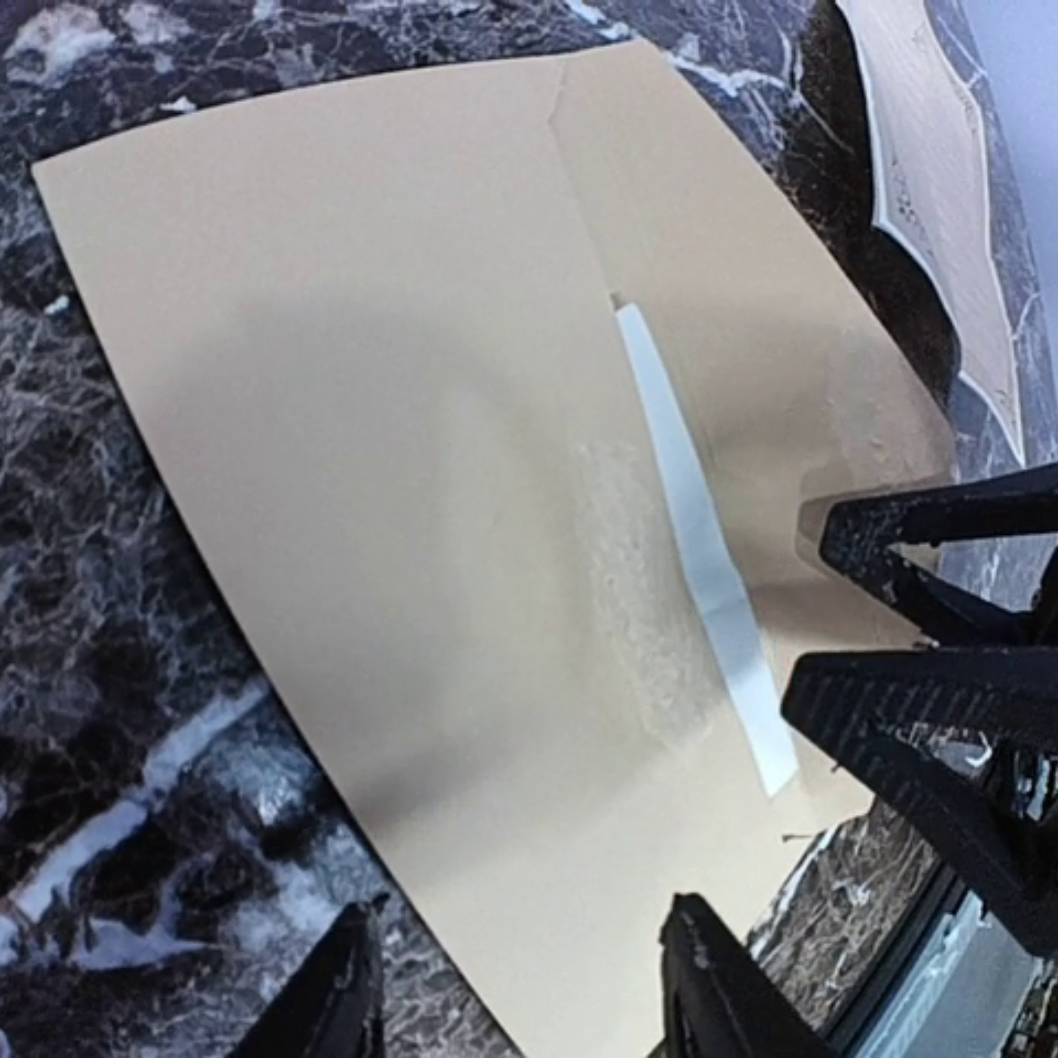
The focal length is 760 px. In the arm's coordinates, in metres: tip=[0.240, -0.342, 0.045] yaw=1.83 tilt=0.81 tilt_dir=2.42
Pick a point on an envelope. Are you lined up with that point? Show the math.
Envelope: pixel (494, 369)
Going straight down, the gripper lands at: (400, 861)
Offset right in the image ~ 0.020 m
Offset up in the image ~ 0.082 m
Image right, in the arm's axes = (cos(yaw), sin(yaw)) = (cos(1.83), sin(1.83)) = (-0.256, 0.967)
Image up, in the arm's axes = (-sin(yaw), cos(yaw)) = (-0.967, -0.256)
Move = offset right * image right + offset up * image up = 0.020 * (-0.256, 0.967) + 0.082 * (-0.967, -0.256) = (-0.084, -0.002) m
Goal = tip + move = (0.240, -0.342) + (-0.084, -0.002) = (0.156, -0.344) m
Length of the move = sqrt((-0.084)**2 + (-0.002)**2) = 0.084 m
Lined up (within 0.02 m)? 0.084 >= 0.02, so no
